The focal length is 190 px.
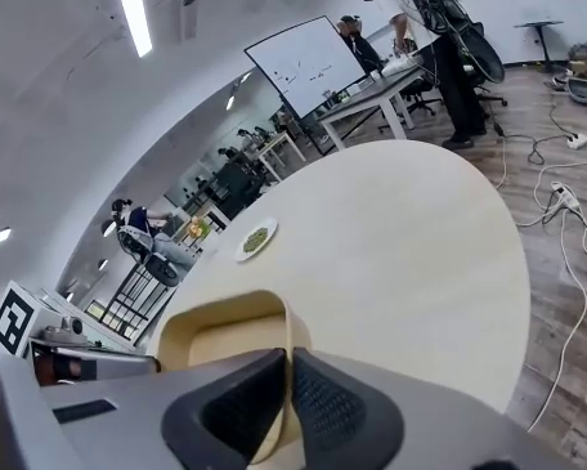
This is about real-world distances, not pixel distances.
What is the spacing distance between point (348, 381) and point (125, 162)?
4.29 metres

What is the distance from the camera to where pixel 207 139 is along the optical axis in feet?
13.40

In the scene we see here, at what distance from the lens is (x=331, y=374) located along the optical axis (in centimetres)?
7.2

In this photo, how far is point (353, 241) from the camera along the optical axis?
0.937 ft

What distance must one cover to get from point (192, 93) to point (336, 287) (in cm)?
432.9

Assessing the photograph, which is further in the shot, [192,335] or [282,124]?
[282,124]

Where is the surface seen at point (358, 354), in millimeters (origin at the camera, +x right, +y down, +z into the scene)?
(63, 113, 159)

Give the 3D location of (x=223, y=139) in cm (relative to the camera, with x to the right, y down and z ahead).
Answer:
(-162.3, -225.2, 424.0)

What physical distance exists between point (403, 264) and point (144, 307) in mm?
5119

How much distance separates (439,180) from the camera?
25.3 cm

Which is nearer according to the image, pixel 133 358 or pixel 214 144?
pixel 133 358

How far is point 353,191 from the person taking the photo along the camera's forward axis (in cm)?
39.4

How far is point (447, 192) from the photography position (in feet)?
0.75

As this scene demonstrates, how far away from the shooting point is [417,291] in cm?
16.8

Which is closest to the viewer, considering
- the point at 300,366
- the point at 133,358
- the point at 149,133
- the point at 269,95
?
the point at 300,366

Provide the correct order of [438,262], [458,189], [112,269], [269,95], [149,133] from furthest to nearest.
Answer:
[269,95], [112,269], [149,133], [458,189], [438,262]

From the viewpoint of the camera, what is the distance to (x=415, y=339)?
0.453 feet

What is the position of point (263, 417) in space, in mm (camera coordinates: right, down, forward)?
(-16, 94, 74)

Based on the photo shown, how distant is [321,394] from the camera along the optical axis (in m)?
0.07

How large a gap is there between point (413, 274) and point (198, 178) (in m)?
4.84

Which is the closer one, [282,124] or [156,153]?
[156,153]

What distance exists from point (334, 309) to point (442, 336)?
12.1cm

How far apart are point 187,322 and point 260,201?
72.2cm
